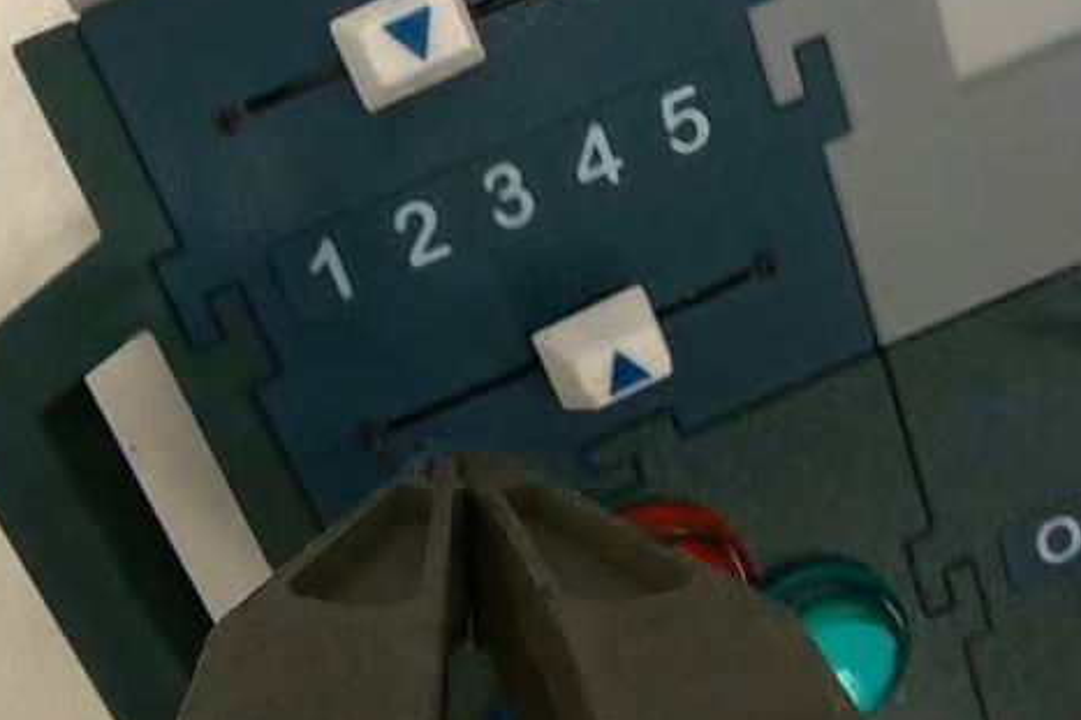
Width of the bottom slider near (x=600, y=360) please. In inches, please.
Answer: 0.7
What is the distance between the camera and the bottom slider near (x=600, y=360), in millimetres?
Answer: 152
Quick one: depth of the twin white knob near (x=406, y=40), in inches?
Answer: 5.4
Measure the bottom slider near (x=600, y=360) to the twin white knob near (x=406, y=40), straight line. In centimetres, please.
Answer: 5.6
